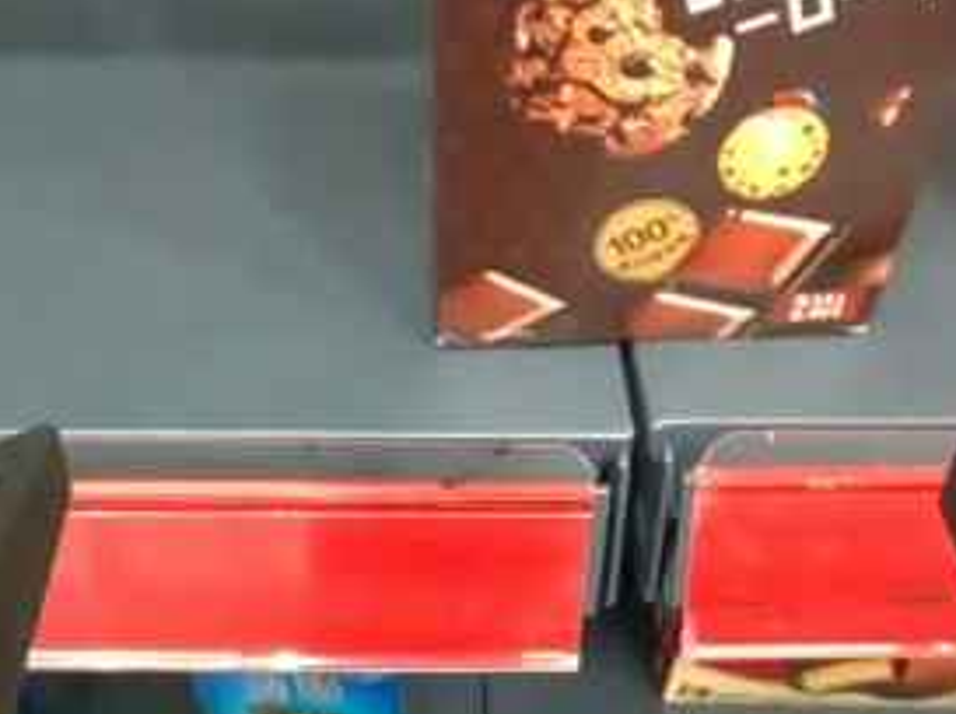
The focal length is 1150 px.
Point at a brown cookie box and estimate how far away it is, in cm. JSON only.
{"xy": [684, 12], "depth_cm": 17.9}
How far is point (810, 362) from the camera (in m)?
0.227
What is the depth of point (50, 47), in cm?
31.0
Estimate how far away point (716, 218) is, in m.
0.209
